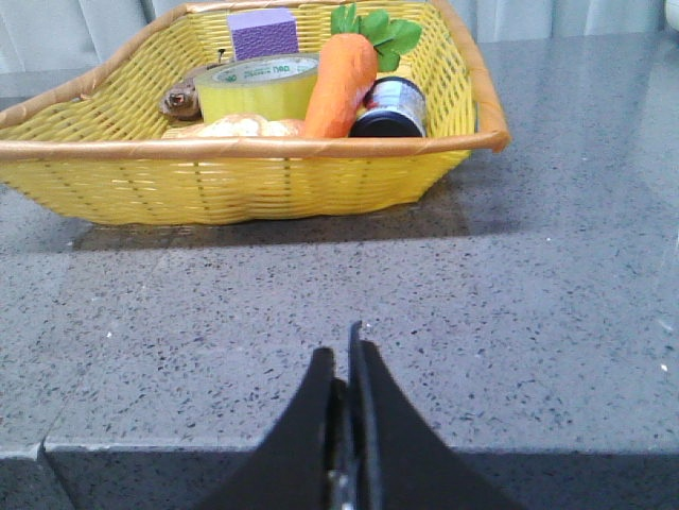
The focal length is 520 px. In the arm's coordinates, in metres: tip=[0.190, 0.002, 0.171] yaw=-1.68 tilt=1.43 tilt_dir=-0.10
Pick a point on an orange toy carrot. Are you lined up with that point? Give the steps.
Orange toy carrot: pixel (340, 80)
Spot straight below the gripper: below the picture
Gap right in the picture ≈ 0.001 m
Gap up in the picture ≈ 0.235 m
Picture right, in the arm's axes = (cos(yaw), sin(yaw)) = (cos(-1.68), sin(-1.68)) = (-0.109, -0.994)
Picture up, in the arm's axes = (-sin(yaw), cos(yaw)) = (0.994, -0.109)
Move = gap right * picture right + gap up * picture up = 0.001 * (-0.109, -0.994) + 0.235 * (0.994, -0.109) = (0.233, -0.027) m
Target = tip + move = (0.190, 0.002) + (0.233, -0.027) = (0.423, -0.025) m
Distance to move = sqrt(0.233^2 + (-0.027)^2) = 0.235 m
Lined up (within 0.02 m)? 0.235 >= 0.02, so no
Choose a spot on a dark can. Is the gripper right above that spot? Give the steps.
Dark can: pixel (389, 109)
Spot straight below the gripper: below the picture
Gap right in the picture ≈ 0.029 m
Gap up in the picture ≈ 0.222 m
Picture right, in the arm's axes = (cos(yaw), sin(yaw)) = (cos(-1.68), sin(-1.68)) = (-0.109, -0.994)
Picture up, in the arm's axes = (-sin(yaw), cos(yaw)) = (0.994, -0.109)
Move = gap right * picture right + gap up * picture up = 0.029 * (-0.109, -0.994) + 0.222 * (0.994, -0.109) = (0.218, -0.053) m
Target = tip + move = (0.190, 0.002) + (0.218, -0.053) = (0.408, -0.051) m
Distance to move = sqrt(0.218^2 + (-0.053)^2) = 0.224 m
Lined up (within 0.02 m)? 0.224 >= 0.02, so no
